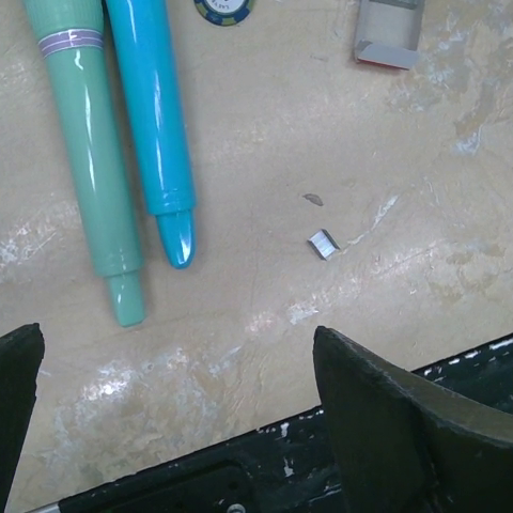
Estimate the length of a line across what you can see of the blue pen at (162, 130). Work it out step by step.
Actual size ~ 3.0 cm
Edge pixels: (133, 136), (184, 127)
Apparent size = sqrt((184 - 133)**2 + (136 - 127)**2) = 52 px
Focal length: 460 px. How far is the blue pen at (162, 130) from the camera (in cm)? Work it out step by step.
Depth = focal length * actual size / apparent size = 460 * 3.0 / 52 = 26.5 cm
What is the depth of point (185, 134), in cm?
27.9
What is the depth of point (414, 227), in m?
0.315
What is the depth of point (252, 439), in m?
0.326
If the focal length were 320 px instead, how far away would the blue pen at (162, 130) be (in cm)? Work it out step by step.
Depth = focal length * actual size / apparent size = 320 * 3.0 / 52 = 18.5 cm
